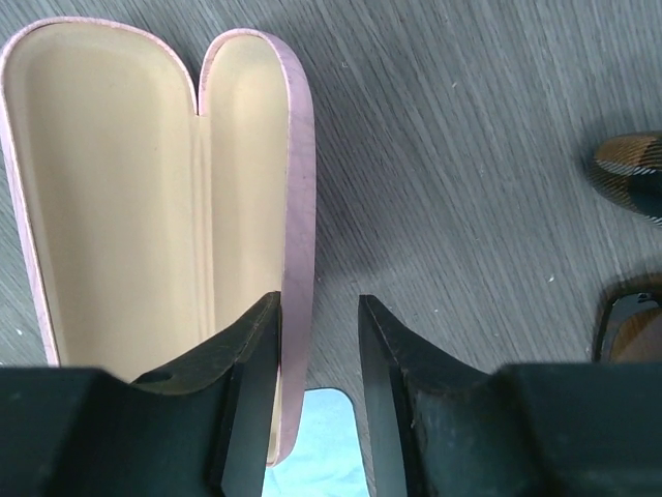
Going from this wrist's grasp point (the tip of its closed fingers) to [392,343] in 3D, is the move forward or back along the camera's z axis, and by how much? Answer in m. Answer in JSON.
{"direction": "back", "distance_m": 0.055}

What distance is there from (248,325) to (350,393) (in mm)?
115

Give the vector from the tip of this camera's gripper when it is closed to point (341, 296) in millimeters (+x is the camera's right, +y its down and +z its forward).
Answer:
(10, 2, 36)

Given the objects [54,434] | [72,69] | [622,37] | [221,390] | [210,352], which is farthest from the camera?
[622,37]

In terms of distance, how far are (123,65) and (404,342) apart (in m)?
0.122

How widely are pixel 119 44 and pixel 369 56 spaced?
85 millimetres

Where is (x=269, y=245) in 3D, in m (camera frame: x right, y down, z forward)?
(-0.022, -0.003, 0.162)

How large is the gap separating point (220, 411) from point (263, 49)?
0.110 m

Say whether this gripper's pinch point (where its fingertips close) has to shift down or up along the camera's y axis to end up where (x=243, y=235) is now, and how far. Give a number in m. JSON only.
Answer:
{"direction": "up", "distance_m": 0.025}

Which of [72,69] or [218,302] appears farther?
[218,302]

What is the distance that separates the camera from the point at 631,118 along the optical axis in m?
0.157

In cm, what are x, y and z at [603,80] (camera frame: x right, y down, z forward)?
(10.5, -6.5, 15.2)

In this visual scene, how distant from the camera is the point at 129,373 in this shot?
0.154m

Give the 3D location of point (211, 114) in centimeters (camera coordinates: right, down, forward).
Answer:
(-4.2, -5.1, 15.0)

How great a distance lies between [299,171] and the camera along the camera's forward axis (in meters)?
0.115

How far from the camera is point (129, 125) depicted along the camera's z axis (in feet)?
0.450

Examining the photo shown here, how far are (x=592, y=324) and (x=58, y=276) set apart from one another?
221 mm

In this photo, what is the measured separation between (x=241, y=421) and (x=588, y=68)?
170 millimetres

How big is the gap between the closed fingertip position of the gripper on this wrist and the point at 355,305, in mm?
42

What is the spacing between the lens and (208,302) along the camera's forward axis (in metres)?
0.176

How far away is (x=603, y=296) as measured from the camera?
184 millimetres

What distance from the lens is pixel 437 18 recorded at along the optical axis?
5.72 inches

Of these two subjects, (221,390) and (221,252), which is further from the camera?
(221,252)

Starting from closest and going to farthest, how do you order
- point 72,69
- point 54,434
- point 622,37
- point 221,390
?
point 54,434, point 221,390, point 72,69, point 622,37

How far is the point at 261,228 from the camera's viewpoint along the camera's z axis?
159 mm

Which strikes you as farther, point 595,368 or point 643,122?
point 643,122

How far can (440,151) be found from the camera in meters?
0.162
